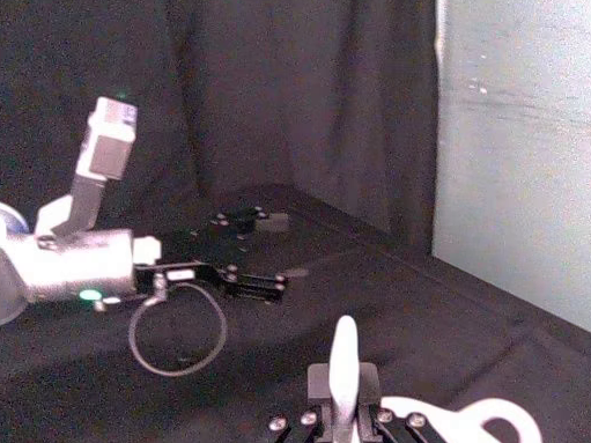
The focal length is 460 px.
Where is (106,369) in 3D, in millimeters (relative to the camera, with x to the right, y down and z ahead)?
(-191, 150, 470)

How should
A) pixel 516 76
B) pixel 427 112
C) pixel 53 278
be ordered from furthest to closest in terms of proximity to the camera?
pixel 427 112, pixel 516 76, pixel 53 278

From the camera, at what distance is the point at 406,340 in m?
0.474

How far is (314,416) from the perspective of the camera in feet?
0.430

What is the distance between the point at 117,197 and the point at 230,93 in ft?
0.920

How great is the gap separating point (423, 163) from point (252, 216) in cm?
57.1

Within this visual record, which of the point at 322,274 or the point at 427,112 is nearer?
the point at 322,274

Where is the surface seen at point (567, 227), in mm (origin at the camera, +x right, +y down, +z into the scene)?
(468, 10, 765)

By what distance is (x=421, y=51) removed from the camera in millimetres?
858

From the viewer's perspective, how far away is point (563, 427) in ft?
1.207

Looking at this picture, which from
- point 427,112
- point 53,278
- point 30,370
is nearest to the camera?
point 53,278

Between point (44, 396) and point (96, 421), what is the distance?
72 millimetres

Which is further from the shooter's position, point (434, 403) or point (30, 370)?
point (30, 370)

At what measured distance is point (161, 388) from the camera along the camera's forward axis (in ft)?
1.443

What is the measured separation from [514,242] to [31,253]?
802 millimetres

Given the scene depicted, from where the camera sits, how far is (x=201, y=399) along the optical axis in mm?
424

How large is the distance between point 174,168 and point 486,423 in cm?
66.4

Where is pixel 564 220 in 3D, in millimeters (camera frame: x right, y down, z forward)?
(463, -2, 764)

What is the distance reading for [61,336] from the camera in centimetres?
52.8

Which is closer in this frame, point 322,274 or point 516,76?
point 322,274

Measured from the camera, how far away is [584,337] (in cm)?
45.4

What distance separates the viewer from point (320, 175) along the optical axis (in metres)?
0.973

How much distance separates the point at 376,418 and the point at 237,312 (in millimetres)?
422
